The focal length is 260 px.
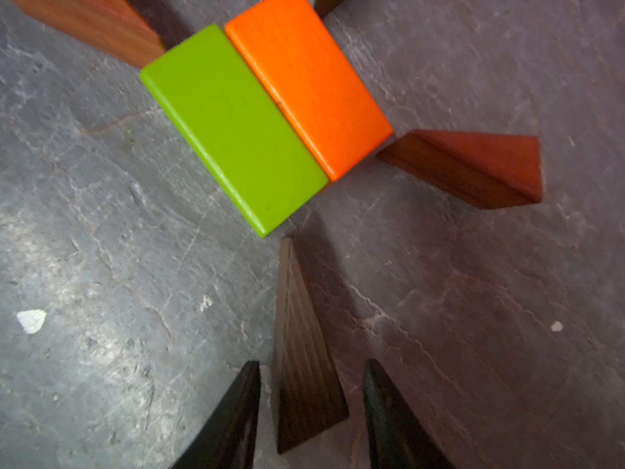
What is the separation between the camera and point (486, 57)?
14.2 cm

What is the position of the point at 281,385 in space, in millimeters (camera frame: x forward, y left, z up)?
(85, 10, -45)

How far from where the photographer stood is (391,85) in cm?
12.9

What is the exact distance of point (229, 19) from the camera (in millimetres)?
112

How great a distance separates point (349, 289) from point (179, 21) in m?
0.13

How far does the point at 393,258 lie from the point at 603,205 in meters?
0.14

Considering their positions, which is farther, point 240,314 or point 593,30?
point 593,30

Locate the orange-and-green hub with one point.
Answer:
(233,129)

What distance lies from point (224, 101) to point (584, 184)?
199 millimetres

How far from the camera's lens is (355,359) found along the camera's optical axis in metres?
0.12

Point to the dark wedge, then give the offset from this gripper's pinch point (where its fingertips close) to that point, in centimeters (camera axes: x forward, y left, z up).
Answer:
(299, 317), offset (-1.0, 0.3, 2.4)

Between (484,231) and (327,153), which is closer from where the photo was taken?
(327,153)

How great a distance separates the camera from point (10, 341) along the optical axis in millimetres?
92

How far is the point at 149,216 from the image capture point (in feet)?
0.34

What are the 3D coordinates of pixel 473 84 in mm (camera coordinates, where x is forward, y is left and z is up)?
(139, -85, 74)

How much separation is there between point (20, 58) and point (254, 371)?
0.14m

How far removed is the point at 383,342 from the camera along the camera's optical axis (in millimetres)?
124

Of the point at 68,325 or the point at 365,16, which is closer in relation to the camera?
the point at 68,325

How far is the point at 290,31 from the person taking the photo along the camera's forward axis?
88 millimetres
